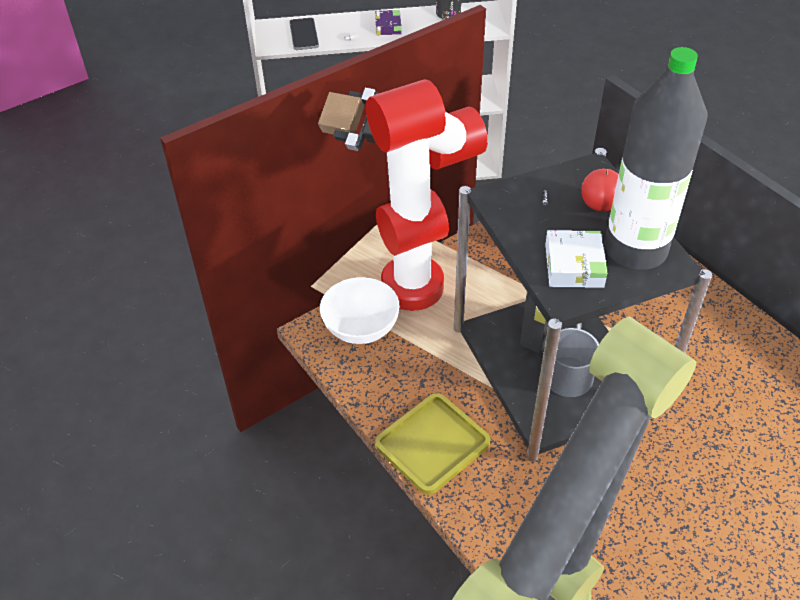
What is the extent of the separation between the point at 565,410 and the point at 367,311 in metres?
0.392

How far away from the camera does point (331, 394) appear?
1.525 m

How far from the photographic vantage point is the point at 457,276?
59.19 inches

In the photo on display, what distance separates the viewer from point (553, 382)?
1.484 m

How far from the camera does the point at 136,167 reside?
3024mm

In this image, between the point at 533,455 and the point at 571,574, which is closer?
the point at 571,574

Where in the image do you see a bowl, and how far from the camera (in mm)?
(359, 310), 1637 mm

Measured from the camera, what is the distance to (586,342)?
149.5 cm

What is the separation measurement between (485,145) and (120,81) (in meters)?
2.140

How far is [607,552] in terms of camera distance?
4.367 feet

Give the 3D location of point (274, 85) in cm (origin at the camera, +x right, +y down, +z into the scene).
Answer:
(-45.0, -77.0, 331.2)

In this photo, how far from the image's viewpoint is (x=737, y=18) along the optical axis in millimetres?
3553

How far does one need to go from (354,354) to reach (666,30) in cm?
248.0

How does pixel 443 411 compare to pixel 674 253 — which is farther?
pixel 443 411

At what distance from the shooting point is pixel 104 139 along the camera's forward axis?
122.96 inches

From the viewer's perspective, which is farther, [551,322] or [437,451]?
[437,451]

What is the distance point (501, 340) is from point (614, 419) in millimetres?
669

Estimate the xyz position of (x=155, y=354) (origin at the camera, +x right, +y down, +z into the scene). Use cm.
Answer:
(-66.3, 14.8, 250.4)
